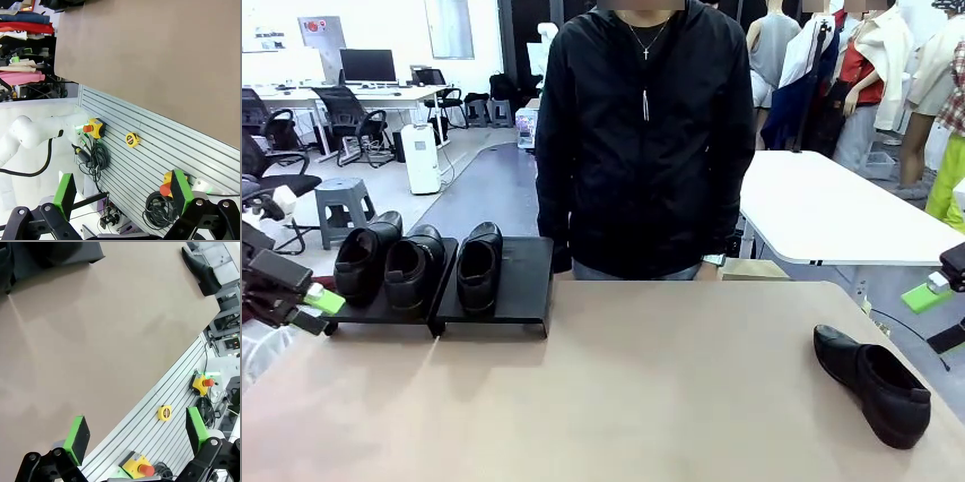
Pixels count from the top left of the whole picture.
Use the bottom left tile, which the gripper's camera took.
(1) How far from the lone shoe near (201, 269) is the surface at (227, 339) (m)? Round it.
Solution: Looks like 2.18 m.
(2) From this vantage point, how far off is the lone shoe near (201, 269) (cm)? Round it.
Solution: It's roughly 70 cm from the lens.
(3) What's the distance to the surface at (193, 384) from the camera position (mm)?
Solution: 785 mm, roughly.
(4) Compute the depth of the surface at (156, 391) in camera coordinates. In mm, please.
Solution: Estimated at 681 mm.
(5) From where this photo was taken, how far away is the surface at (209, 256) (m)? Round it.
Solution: Roughly 2.87 m.
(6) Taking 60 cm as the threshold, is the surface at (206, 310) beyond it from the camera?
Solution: Yes
